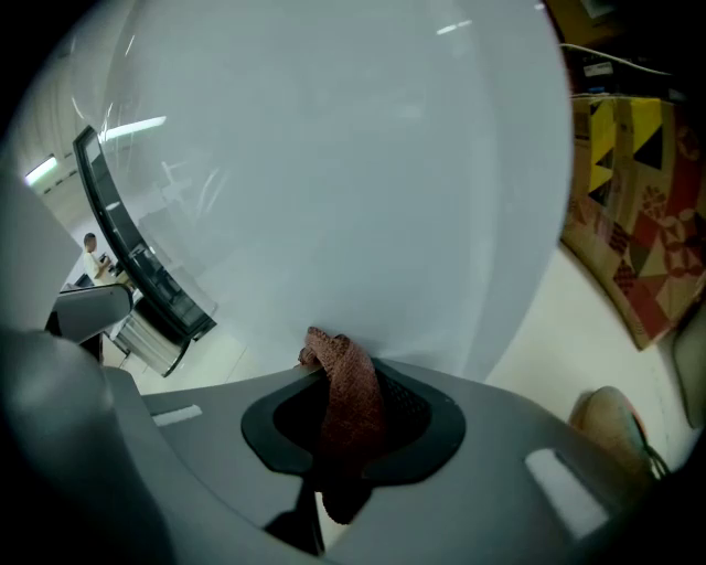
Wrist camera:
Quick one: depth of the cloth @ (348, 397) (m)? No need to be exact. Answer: 0.07 m.
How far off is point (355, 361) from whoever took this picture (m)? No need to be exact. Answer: 0.08 m.
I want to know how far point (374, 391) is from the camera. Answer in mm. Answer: 73 mm.
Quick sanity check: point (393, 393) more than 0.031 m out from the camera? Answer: Yes.
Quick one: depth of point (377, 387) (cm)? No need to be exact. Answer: 8 cm.
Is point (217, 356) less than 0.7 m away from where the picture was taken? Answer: Yes.
